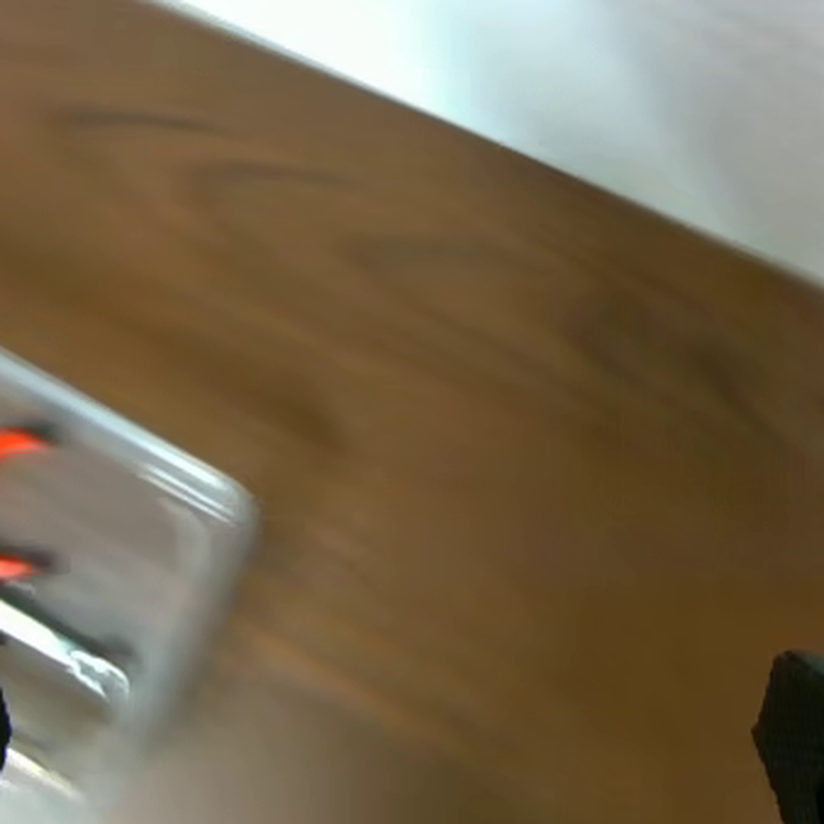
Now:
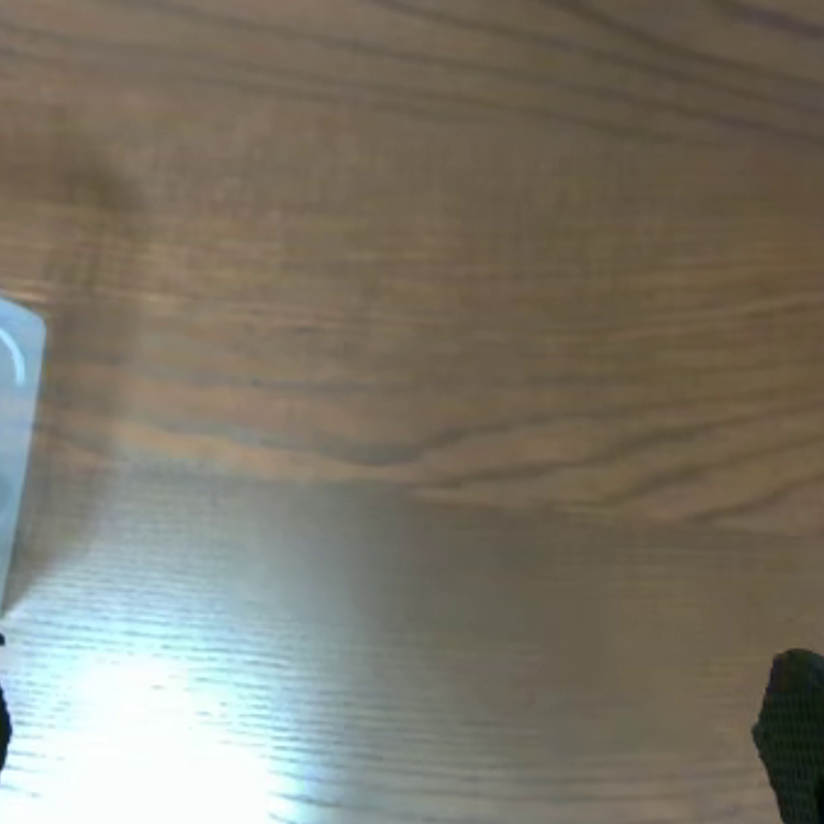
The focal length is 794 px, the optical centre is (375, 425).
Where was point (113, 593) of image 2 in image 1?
[210, 793]
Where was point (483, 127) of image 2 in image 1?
[644, 473]
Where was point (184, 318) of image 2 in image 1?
[354, 556]
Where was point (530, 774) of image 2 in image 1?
out of view
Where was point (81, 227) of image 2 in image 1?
[290, 452]
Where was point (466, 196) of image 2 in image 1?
[618, 525]
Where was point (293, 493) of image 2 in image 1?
[405, 744]
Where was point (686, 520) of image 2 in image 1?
out of view
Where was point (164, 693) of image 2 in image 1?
out of view
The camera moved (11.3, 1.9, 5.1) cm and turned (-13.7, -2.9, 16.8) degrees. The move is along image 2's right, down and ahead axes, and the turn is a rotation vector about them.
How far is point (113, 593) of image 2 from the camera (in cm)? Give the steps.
Match in image 1: (210, 793)
Lens distortion: small
With the camera's turn undone = (210, 793) rotated by (13.7, 2.9, -16.8) degrees = (340, 605)
Disparity in x = 340 - 113 = 227 px
Pixels from centre = 340 - 375 = -35 px
Depth = (focal length · move right - pixels from centre · move ahead) / disparity = (794 · 11.3 - (-35) · 5.1) / 227 = (8972.2 - (-178.5)) / 227 = 9150.7 / 227 = 40.3 cm
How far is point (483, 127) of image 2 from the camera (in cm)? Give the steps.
Match in image 1: (644, 473)
Lens distortion: small
With the camera's turn undone = (644, 473) rotated by (13.7, 2.9, -16.8) degrees = (671, 193)
Disparity in x = 671 - 483 = 188 px
Pixels from centre = 671 - 375 = 296 px
Depth = (focal length · move right - pixels from centre · move ahead) / disparity = (794 · 11.3 - 296 · 5.1) / 188 = (8972.2 - 1509.6) / 188 = 7462.6 / 188 = 39.7 cm
